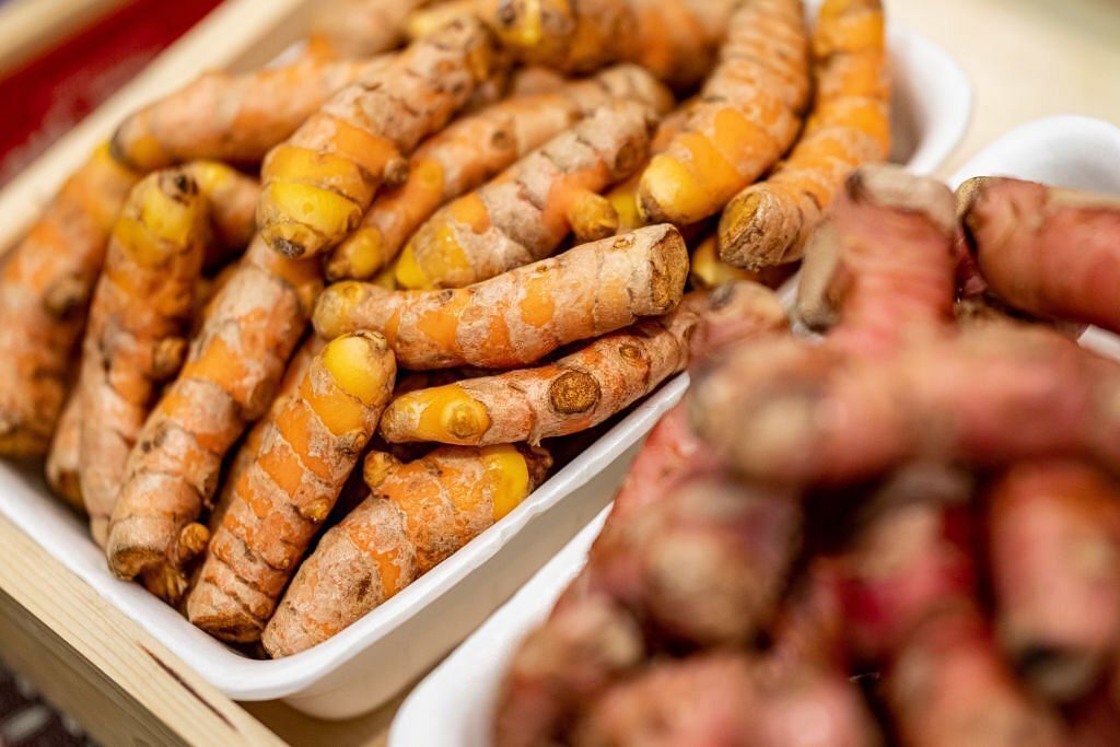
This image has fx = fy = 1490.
[request] For a two-finger grasp, how wide is the turmeric root at column 575, row 377 in cm? Leave out the unit.
[reply] 1.4
[request] Let me know the length of the turmeric root at column 575, row 377. (Unit: cm) Leave out the unit.
[reply] 8.2
[request] The cut end of root at column 759, row 231 width in cm? Leave out the unit.
[reply] 1.8
[request] Please report the distance between the lens and the turmeric root at column 575, row 377. (Unit: cm) Leave out the unit.
[reply] 29.6
